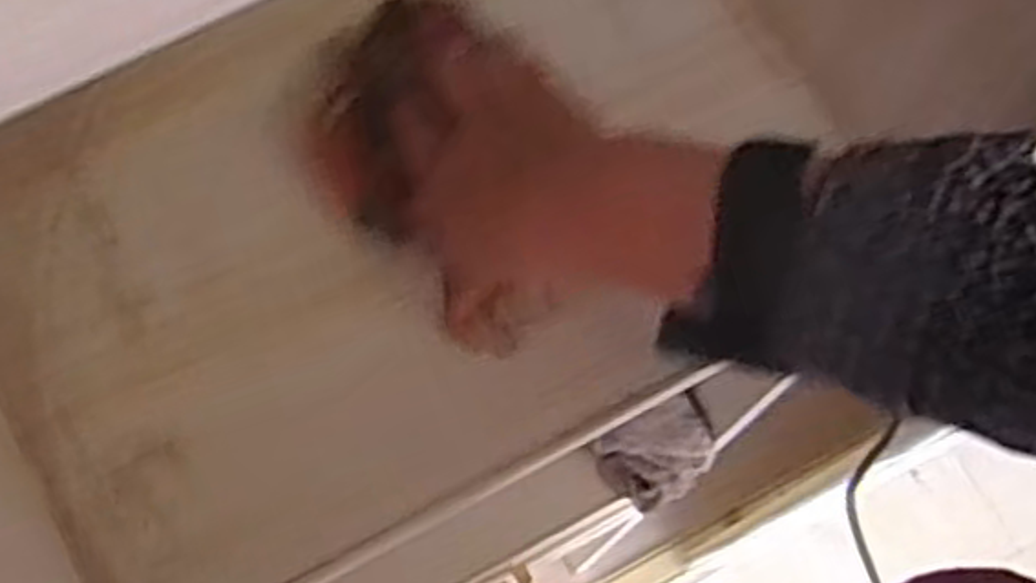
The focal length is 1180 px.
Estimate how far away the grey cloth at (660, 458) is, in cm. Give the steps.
Endpoints: (606, 485), (712, 425)
True size ~ 9.4 cm
Size in pixels = sqrt((712 - 606)**2 + (485 - 425)**2) = 122 px
Distance from the camera = focal length * true size / size in pixels = 1180 * 9.4 / 122 = 90.9 cm
